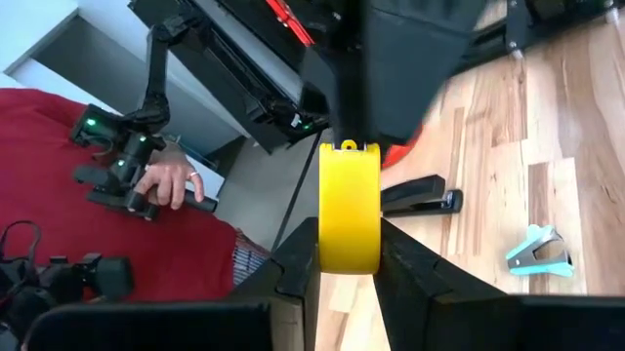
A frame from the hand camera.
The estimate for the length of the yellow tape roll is 4 cm.
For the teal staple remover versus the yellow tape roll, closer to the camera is the yellow tape roll.
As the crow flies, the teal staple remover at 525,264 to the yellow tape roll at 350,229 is 30 cm.
